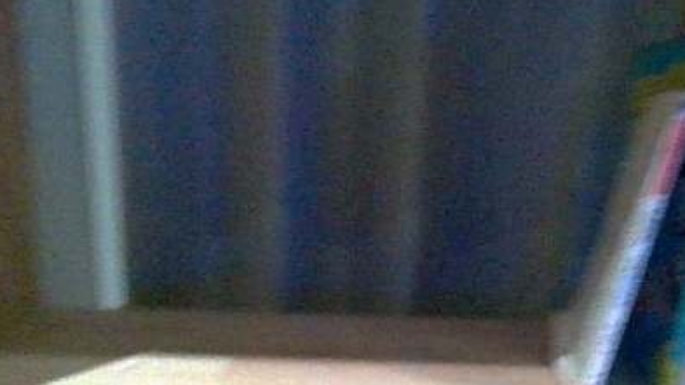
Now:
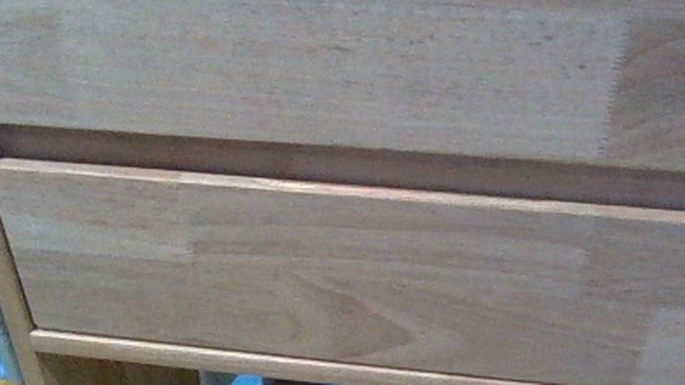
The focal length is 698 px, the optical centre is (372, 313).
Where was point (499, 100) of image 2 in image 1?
out of view
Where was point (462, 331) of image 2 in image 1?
out of view
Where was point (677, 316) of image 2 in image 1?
out of view
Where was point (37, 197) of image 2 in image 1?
out of view
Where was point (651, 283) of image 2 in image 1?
out of view
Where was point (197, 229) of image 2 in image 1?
out of view
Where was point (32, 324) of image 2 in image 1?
out of view
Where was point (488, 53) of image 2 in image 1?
out of view
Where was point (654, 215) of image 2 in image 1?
out of view
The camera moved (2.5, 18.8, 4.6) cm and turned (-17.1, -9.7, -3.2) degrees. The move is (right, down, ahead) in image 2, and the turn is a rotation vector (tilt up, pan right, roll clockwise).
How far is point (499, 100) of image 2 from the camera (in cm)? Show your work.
Same point in image 1: out of view, so can't triangulate
Estimated depth: about 37.0 cm
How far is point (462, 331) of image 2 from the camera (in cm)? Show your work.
Same point in image 1: out of view, so can't triangulate
Estimated depth: about 45.4 cm
